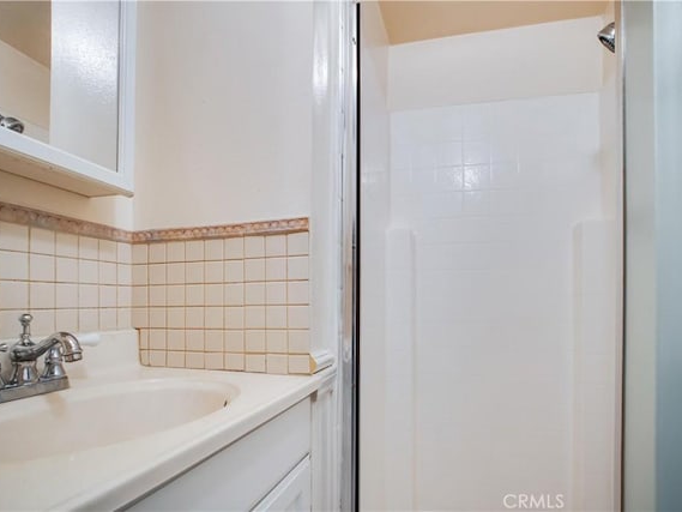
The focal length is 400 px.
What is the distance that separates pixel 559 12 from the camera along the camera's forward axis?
1607mm

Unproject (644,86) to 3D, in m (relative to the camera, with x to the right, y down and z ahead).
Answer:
(0.36, -0.20, 0.47)

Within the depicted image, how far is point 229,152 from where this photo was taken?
96cm

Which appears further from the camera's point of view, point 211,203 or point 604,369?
point 604,369

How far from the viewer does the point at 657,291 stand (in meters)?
0.45

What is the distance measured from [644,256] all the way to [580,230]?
1232 millimetres

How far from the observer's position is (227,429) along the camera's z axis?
1.67ft

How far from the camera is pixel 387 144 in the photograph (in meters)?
1.76

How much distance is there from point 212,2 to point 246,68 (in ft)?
0.69

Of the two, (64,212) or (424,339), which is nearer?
(64,212)

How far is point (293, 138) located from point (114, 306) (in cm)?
59

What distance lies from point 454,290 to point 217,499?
1340mm

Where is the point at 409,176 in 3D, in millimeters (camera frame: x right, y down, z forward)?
(307, -355, 1778)

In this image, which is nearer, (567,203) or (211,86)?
(211,86)

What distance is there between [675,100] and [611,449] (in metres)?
1.47

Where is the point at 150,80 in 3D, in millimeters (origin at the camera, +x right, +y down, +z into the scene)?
(-495, -455, 1038)

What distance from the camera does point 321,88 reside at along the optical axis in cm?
93

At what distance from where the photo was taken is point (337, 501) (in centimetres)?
97

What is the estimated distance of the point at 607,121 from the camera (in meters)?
1.48

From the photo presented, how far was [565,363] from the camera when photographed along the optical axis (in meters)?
1.56

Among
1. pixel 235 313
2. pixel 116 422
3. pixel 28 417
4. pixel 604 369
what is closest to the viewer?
pixel 28 417

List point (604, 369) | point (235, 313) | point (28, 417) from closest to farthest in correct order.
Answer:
point (28, 417) < point (235, 313) < point (604, 369)

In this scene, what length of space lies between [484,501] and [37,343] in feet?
5.38
